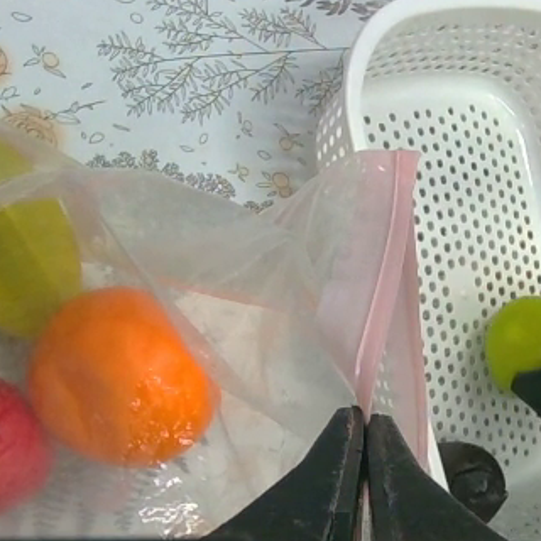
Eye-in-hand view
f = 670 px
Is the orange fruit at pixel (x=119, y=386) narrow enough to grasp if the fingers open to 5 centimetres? No.
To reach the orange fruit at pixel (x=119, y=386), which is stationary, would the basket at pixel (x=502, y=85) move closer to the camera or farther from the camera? closer
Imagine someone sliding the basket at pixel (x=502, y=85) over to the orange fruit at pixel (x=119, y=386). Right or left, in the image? left
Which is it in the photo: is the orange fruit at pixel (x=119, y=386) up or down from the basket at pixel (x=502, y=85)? down
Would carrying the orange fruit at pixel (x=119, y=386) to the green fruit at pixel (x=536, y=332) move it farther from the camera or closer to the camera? farther
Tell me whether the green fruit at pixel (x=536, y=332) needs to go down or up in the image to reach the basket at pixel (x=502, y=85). up
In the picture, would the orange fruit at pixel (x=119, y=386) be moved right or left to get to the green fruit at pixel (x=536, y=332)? right
